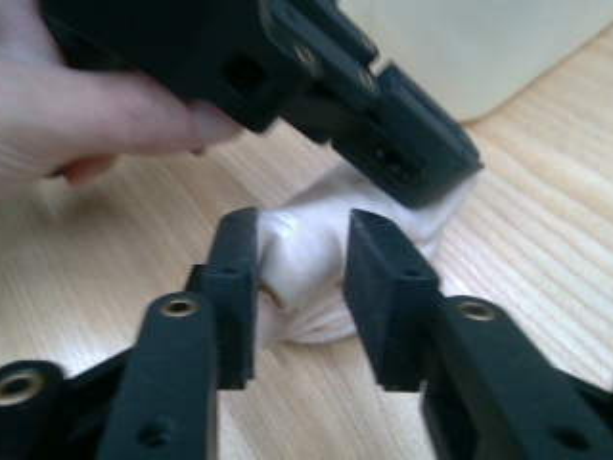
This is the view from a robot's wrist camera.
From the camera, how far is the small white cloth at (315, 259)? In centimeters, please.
10 cm
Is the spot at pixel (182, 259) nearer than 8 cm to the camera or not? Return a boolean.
false
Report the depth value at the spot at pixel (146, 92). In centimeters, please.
10 cm
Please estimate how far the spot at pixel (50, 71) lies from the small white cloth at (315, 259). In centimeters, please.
8 cm
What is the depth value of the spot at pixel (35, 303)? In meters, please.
0.15 m
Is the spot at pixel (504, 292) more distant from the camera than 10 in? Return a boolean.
false
